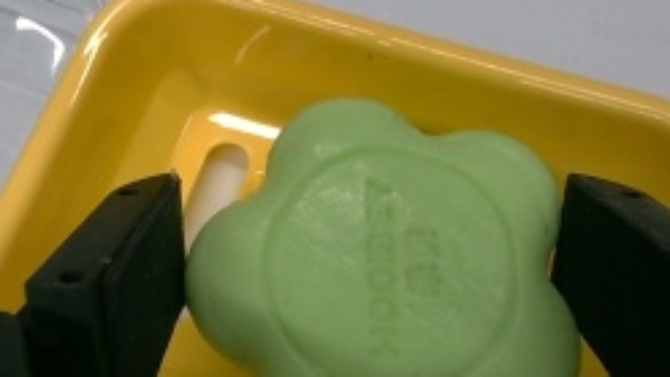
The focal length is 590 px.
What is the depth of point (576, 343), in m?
0.081
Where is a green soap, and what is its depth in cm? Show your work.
Location: (372, 294)
Edges: (215, 345), (556, 219)
Size in pixels = sqrt((556 - 215)^2 + (345 - 219)^2) = 364 px
Actual size ≈ 5.6 cm
Distance = focal length * actual size / size in pixels = 590 * 5.6 / 364 = 9.1 cm
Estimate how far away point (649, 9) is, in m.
0.155
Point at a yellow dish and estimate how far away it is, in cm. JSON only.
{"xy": [210, 55], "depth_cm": 13.0}
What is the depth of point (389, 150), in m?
0.096
